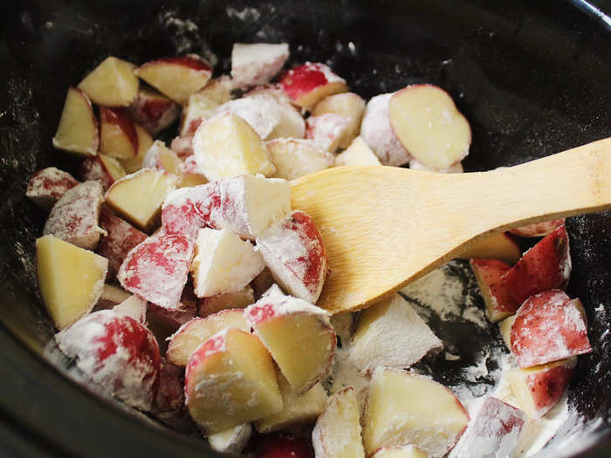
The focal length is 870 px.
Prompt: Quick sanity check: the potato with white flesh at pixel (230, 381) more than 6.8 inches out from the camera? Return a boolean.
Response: True

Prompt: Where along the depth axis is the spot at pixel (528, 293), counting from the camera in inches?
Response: Estimated at 17.8 inches.

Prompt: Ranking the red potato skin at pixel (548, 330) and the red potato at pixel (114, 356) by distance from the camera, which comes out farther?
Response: The red potato skin is further.

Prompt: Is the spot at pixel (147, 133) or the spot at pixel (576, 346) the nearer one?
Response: It looks like the spot at pixel (576, 346) is nearer.

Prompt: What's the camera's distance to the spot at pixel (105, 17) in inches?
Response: Somewhere near 18.8 inches.

